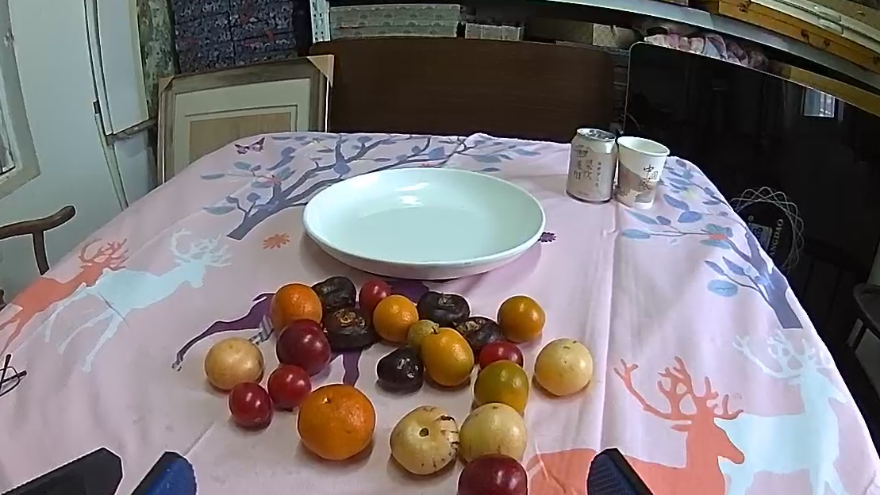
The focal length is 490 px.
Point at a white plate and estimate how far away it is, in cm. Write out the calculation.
Position in the image: (400, 222)
Endpoints: (304, 224), (543, 224)
Apparent span = 543 − 304 = 239 px
Actual span ≈ 25.2 cm
Distance from the camera = focal length × actual span / apparent span = 490 × 25.2 / 239 = 51.7 cm
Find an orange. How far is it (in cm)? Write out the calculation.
Position in the image: (334, 416)
Endpoints: (297, 422), (374, 422)
Apparent span = 374 − 297 = 77 px
Actual span ≈ 4.8 cm
Distance from the camera = focal length × actual span / apparent span = 490 × 4.8 / 77 = 30.5 cm
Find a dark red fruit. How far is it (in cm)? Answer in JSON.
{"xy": [493, 484], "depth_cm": 25.4}
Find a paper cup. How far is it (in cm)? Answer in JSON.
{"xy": [643, 158], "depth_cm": 54.1}
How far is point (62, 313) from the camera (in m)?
0.444
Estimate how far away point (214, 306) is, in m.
0.445
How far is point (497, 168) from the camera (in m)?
0.695
